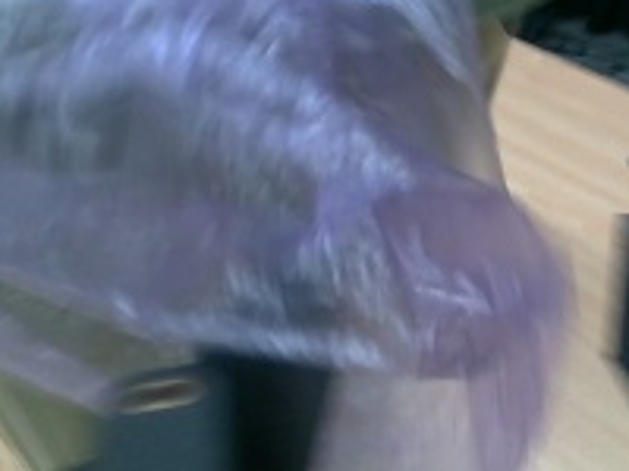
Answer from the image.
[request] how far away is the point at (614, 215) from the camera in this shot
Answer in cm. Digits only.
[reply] 38.4
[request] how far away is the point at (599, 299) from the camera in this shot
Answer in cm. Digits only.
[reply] 33.2
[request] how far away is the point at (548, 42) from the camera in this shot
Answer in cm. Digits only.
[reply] 203.0
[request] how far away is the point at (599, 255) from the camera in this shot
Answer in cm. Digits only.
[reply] 35.6
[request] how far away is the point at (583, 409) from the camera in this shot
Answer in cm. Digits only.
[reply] 28.0
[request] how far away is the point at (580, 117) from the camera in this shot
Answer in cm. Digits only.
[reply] 46.9
